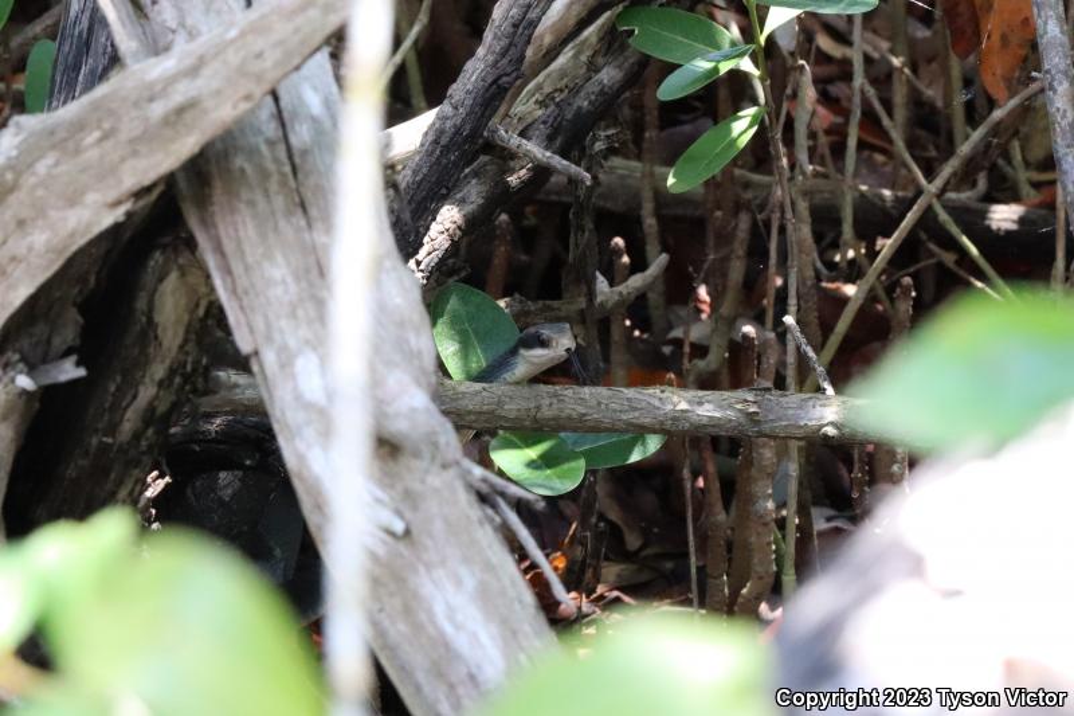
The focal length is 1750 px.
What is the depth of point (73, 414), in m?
0.670
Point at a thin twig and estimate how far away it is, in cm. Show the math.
Pixel: (917, 214)
Opposite edges: (807, 386), (1035, 82)
Apparent size = sqrt((1035 - 807)**2 + (386 - 82)**2) = 380 px
Actual size ~ 21.0 cm
Depth = focal length * actual size / apparent size = 1750 * 21.0 / 380 = 96.7 cm
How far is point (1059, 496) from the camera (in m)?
0.511
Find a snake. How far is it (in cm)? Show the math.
Pixel: (529, 358)
Opposite edges: (459, 433), (569, 328)
Apparent size = sqrt((569 - 459)**2 + (433 - 328)**2) = 152 px
Actual size ~ 7.9 cm
Depth = focal length * actual size / apparent size = 1750 * 7.9 / 152 = 91.0 cm
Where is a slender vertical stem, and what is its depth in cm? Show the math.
Pixel: (650, 202)
Opposite edges: (650, 62), (658, 341)
Apparent size = sqrt((658 - 650)**2 + (341 - 62)**2) = 279 px
Actual size ~ 17.0 cm
Depth = focal length * actual size / apparent size = 1750 * 17.0 / 279 = 106.6 cm
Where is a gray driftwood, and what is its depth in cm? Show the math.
Pixel: (651, 410)
Opposite edges: (438, 402), (877, 438)
Apparent size = sqrt((877 - 438)**2 + (438 - 402)**2) = 440 px
Actual size ~ 20.2 cm
Depth = focal length * actual size / apparent size = 1750 * 20.2 / 440 = 80.3 cm
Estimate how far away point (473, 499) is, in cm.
57.3
